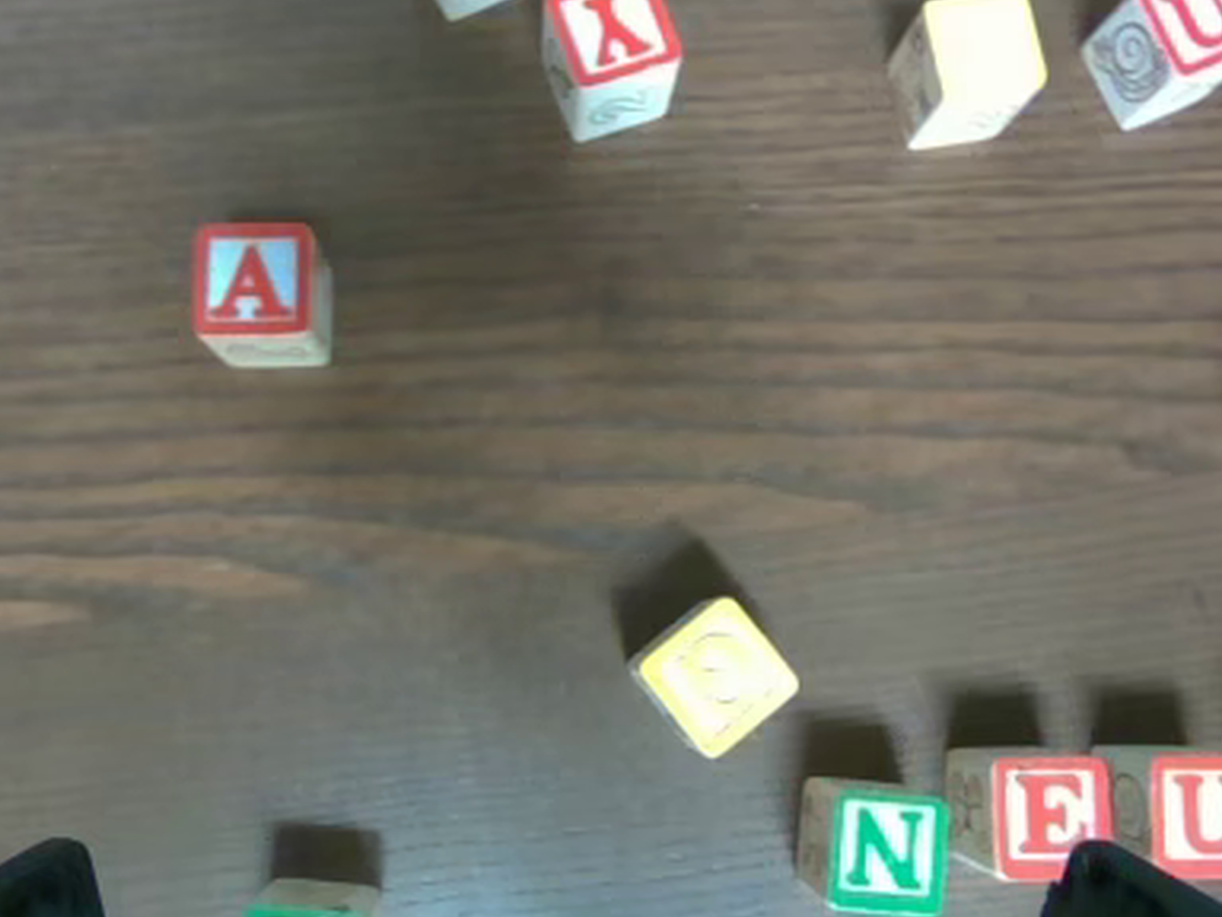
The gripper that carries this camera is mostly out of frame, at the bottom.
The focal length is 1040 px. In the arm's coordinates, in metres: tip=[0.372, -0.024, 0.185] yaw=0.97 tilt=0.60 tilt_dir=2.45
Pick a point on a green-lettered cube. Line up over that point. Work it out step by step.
Green-lettered cube: pixel (873, 826)
Where the gripper would land: (521, 758)
Offset right in the picture: about 0.087 m
Offset up in the picture: about -0.014 m
Picture right, in the arm's axes = (cos(yaw), sin(yaw)) = (cos(0.97), sin(0.97)) = (0.565, 0.825)
Picture up, in the arm's axes = (-sin(yaw), cos(yaw)) = (-0.825, 0.565)
Move = offset right * picture right + offset up * picture up = 0.087 * (0.565, 0.825) + (-0.014) * (-0.825, 0.565) = (0.061, 0.064) m
Target = tip + move = (0.372, -0.024) + (0.061, 0.064) = (0.433, 0.040) m
Length of the move = sqrt(0.061^2 + 0.064^2) = 0.088 m
Lined up already (within 0.02 m)? 0.088 >= 0.02, so no
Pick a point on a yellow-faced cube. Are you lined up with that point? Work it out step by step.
Yellow-faced cube: pixel (711, 673)
Where the gripper would land: (521, 758)
Offset right in the picture: about 0.047 m
Offset up in the picture: about 0.024 m
Picture right, in the arm's axes = (cos(yaw), sin(yaw)) = (cos(0.97), sin(0.97)) = (0.565, 0.825)
Picture up, in the arm's axes = (-sin(yaw), cos(yaw)) = (-0.825, 0.565)
Move = offset right * picture right + offset up * picture up = 0.047 * (0.565, 0.825) + 0.024 * (-0.825, 0.565) = (0.007, 0.052) m
Target = tip + move = (0.372, -0.024) + (0.007, 0.052) = (0.379, 0.028) m
Length of the move = sqrt(0.007^2 + 0.052^2) = 0.052 m
Lined up (within 0.02 m)? 0.052 >= 0.02, so no
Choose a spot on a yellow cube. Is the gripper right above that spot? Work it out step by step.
Yellow cube: pixel (965, 71)
Where the gripper would land: (521, 758)
Offset right in the picture: about 0.118 m
Offset up in the picture: about 0.187 m
Picture right, in the arm's axes = (cos(yaw), sin(yaw)) = (cos(0.97), sin(0.97)) = (0.565, 0.825)
Picture up, in the arm's axes = (-sin(yaw), cos(yaw)) = (-0.825, 0.565)
Move = offset right * picture right + offset up * picture up = 0.118 * (0.565, 0.825) + 0.187 * (-0.825, 0.565) = (-0.088, 0.203) m
Target = tip + move = (0.372, -0.024) + (-0.088, 0.203) = (0.284, 0.179) m
Length of the move = sqrt((-0.088)^2 + 0.203^2) = 0.221 m
Lined up (within 0.02 m)? 0.221 >= 0.02, so no
